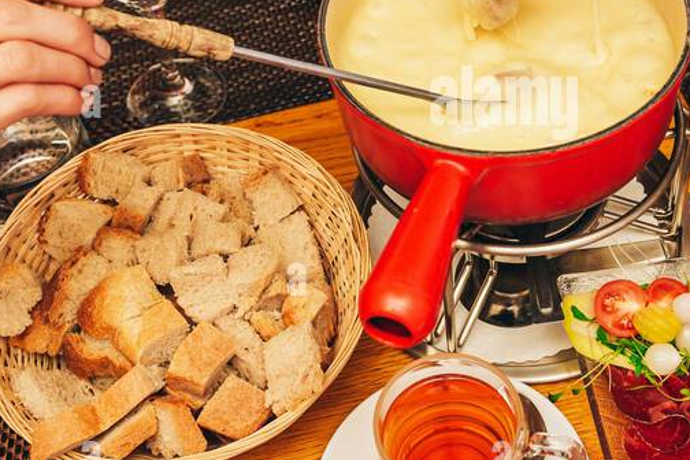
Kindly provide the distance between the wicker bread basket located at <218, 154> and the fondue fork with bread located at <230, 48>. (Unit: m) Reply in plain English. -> The actual distance between the wicker bread basket located at <218, 154> and the fondue fork with bread located at <230, 48> is close to 0.164 meters.
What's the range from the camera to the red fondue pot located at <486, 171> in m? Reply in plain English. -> In camera coordinates, the red fondue pot located at <486, 171> has a depth of 0.586 meters.
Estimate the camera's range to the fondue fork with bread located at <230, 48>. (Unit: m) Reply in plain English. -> From the lens, the fondue fork with bread located at <230, 48> is about 0.613 meters away.
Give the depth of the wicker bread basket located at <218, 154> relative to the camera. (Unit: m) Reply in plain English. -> The wicker bread basket located at <218, 154> has a depth from the camera of 0.765 meters.
